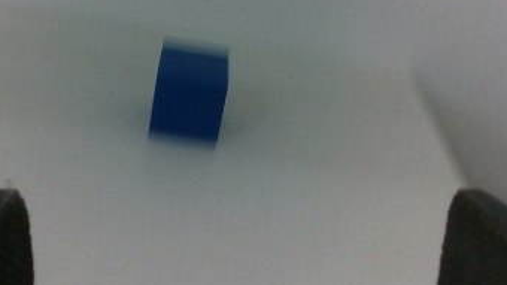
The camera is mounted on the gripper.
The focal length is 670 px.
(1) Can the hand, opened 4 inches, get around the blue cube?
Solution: yes
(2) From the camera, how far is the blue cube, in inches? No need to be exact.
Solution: 19
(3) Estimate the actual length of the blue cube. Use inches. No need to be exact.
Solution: 3
